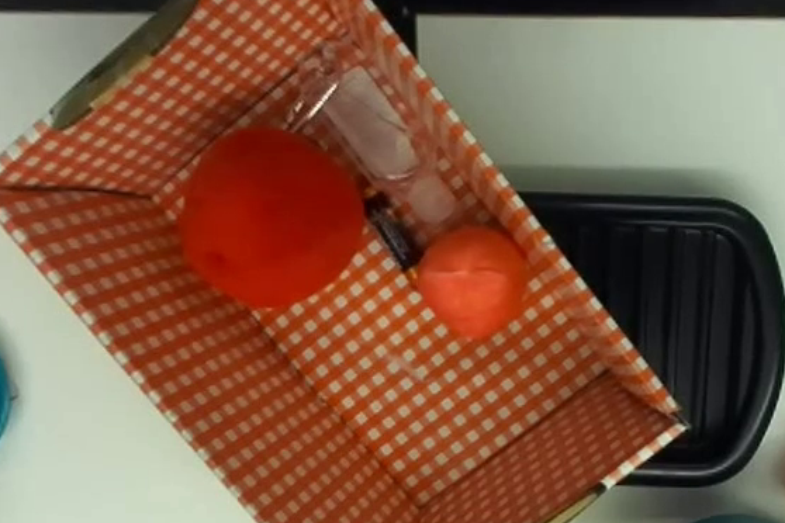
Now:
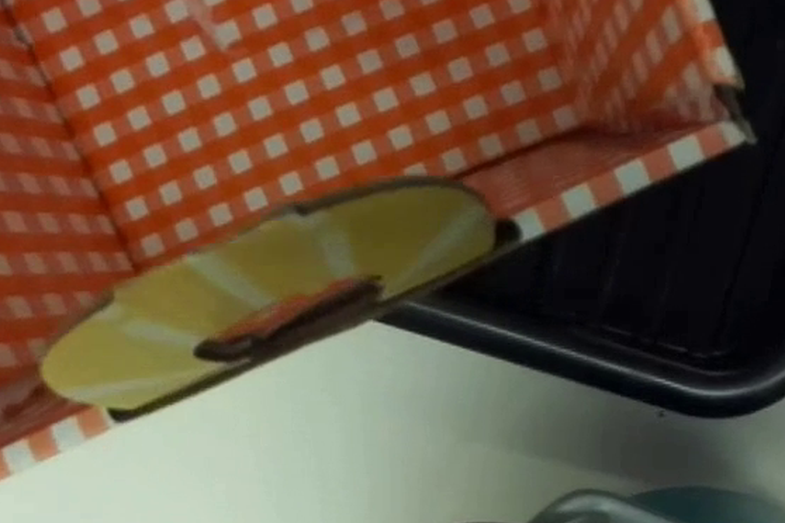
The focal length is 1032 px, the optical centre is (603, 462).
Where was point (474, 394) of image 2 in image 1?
hidden
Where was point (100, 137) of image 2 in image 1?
[373, 437]
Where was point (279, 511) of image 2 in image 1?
out of view
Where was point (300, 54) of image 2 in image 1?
[459, 373]
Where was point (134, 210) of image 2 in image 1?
[398, 466]
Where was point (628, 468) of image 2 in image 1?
[673, 513]
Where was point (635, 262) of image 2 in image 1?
hidden
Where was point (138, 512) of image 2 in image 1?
out of view
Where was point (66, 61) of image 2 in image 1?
[346, 404]
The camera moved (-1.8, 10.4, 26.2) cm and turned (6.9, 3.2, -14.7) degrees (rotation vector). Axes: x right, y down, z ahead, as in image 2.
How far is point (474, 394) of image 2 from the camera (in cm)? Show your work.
Match in image 1: hidden, so can't triangulate
Estimated depth: about 32.5 cm
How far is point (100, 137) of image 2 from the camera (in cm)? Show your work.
Match in image 1: (373, 437)
Lens distortion: small
Corrected for the turn = (373, 437) rotated by (-6.9, -3.2, 14.7) degrees = (310, 495)
Shift in y = 495 - 137 = 358 px
Pixels from centre = 495 - 462 = 33 px
Depth = (focal length * move down - pixels from centre * move ahead) / shift = (1032 * 10.4 - 33 * 26.2) / 358 = (10732.8 - 864.6) / 358 = 9868.2 / 358 = 27.6 cm
